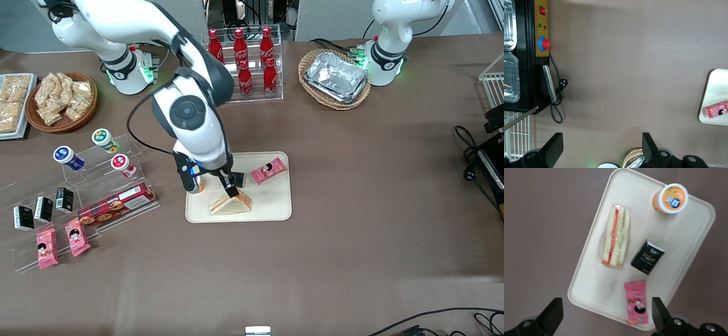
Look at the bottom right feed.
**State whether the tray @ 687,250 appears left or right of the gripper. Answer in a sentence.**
To line up with the tray @ 687,250, the gripper must shift right.

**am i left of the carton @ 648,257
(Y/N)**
Y

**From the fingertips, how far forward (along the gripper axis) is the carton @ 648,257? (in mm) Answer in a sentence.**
The fingertips would draw level with the carton @ 648,257 after a forward move of 213 mm.

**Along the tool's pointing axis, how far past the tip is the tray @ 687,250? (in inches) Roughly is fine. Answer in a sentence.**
The axial distance from the jaws to the tray @ 687,250 is 9 in.

